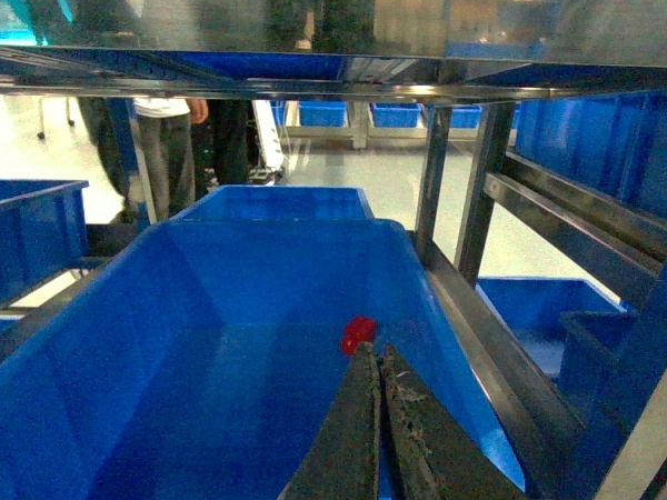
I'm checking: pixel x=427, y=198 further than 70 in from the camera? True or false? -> False.
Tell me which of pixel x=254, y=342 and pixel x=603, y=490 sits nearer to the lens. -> pixel x=603, y=490
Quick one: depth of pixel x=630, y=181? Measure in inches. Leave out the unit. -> 22.7
